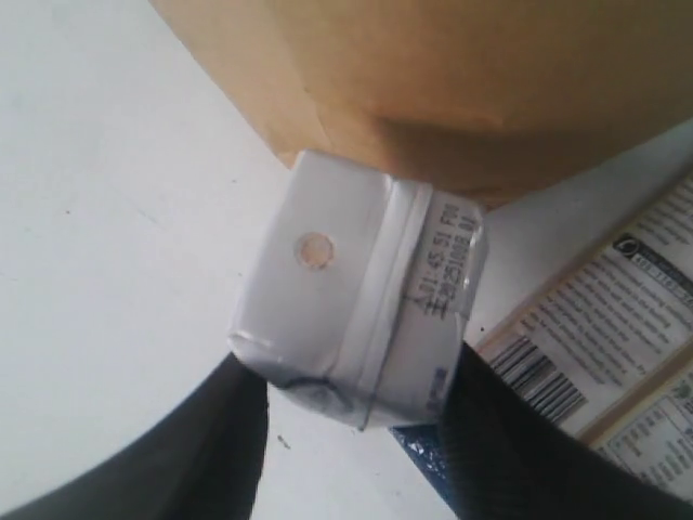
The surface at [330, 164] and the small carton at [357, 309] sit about 2.7cm from each other.
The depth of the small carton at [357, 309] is 8.8cm.
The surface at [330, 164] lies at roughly 9.7cm from the camera.
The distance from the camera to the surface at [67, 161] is 26.8cm.
